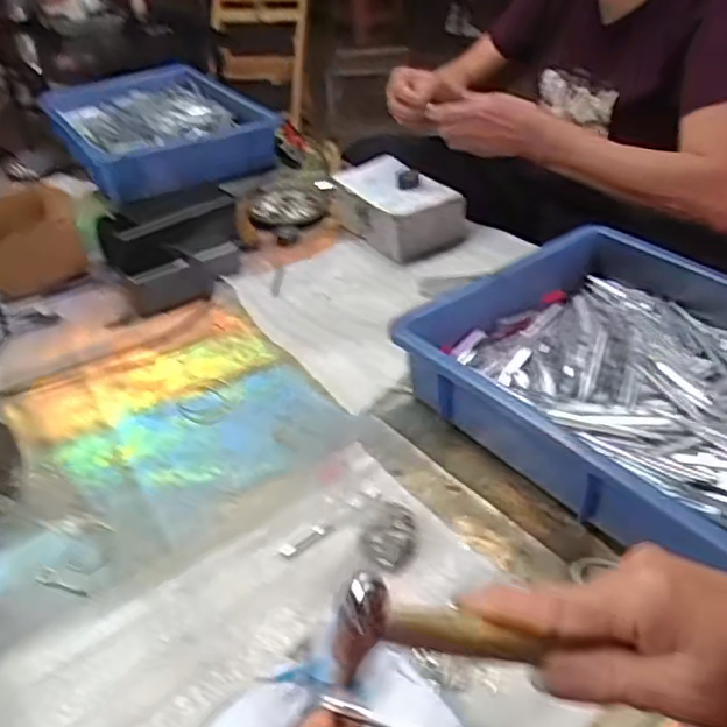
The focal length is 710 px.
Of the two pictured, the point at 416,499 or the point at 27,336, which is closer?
the point at 416,499

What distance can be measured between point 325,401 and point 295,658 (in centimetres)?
27.6

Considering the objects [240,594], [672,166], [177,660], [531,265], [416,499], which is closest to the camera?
[177,660]

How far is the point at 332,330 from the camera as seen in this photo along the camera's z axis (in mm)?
713

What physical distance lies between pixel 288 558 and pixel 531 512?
18.4 cm

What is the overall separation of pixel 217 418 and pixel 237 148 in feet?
1.819

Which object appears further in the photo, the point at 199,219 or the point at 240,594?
the point at 199,219

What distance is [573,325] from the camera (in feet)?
2.214

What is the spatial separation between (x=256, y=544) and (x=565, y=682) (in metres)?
0.286

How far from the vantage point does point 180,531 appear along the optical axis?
52.9 cm

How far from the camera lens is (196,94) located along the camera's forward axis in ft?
3.850

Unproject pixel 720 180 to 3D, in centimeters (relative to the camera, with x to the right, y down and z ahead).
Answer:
(38.9, -20.0, 76.8)

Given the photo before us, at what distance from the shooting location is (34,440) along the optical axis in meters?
0.606

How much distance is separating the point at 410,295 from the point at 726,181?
364 mm

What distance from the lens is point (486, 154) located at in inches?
32.93

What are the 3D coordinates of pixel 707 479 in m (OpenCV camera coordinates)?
(0.238, 0.080, 0.488)

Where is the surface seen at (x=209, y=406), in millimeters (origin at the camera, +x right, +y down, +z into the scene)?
(-141, 39, 643)

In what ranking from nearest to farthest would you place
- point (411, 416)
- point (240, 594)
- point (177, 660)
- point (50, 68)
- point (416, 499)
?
point (177, 660)
point (240, 594)
point (416, 499)
point (411, 416)
point (50, 68)

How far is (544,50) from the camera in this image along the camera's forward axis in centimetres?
94.3

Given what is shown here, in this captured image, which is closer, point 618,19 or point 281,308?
point 281,308

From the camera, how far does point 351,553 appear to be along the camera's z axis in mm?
498

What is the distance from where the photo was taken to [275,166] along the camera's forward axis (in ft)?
3.517

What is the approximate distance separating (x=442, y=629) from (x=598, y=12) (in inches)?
32.20
